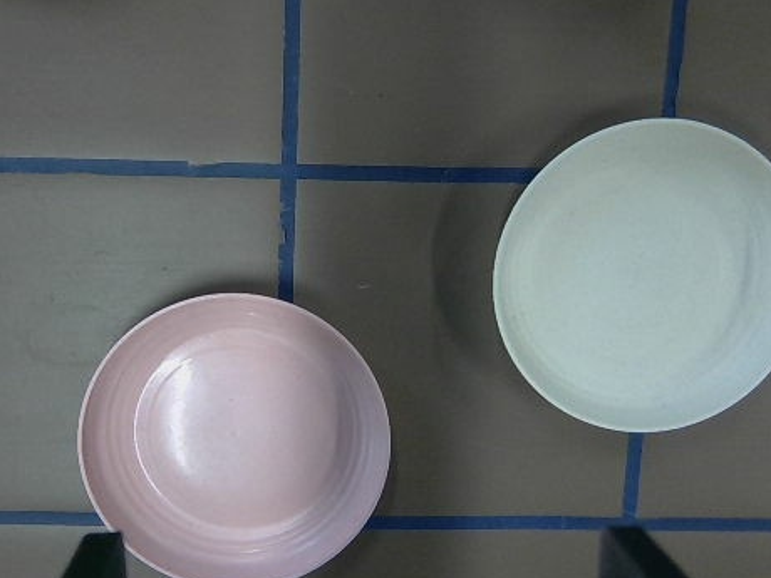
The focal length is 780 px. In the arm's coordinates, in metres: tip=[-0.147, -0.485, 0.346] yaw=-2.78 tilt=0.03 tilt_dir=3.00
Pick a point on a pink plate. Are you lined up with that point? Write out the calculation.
Pink plate: at (237, 439)
Where the gripper would land: (307, 287)
Offset right in the picture ≈ -0.049 m
Offset up in the picture ≈ -0.102 m
Picture right, in the arm's axes = (cos(yaw), sin(yaw)) = (cos(-2.78), sin(-2.78)) = (-0.935, -0.354)
Picture up, in the arm's axes = (-sin(yaw), cos(yaw)) = (0.354, -0.935)
Move = offset right × picture right + offset up × picture up = -0.049 × (-0.935, -0.354) + (-0.102) × (0.354, -0.935) = (0.010, 0.113) m
Goal = tip + move = (-0.147, -0.485) + (0.010, 0.113) = (-0.137, -0.372) m
Distance to move = √(0.010² + 0.113²) = 0.113 m
Lined up (within 0.02 m)? 0.113 ≥ 0.02, so no
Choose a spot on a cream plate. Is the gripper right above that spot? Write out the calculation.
Cream plate: at (652, 275)
Where the gripper would land: (307, 287)
Offset right in the picture ≈ 0.227 m
Offset up in the picture ≈ 0.003 m
Picture right, in the arm's axes = (cos(yaw), sin(yaw)) = (cos(-2.78), sin(-2.78)) = (-0.935, -0.354)
Picture up, in the arm's axes = (-sin(yaw), cos(yaw)) = (0.354, -0.935)
Move = offset right × picture right + offset up × picture up = 0.227 × (-0.935, -0.354) + 0.003 × (0.354, -0.935) = (-0.211, -0.083) m
Goal = tip + move = (-0.147, -0.485) + (-0.211, -0.083) = (-0.358, -0.568) m
Distance to move = √((-0.211)² + (-0.083)²) = 0.227 m
Lined up (within 0.02 m)? 0.227 ≥ 0.02, so no
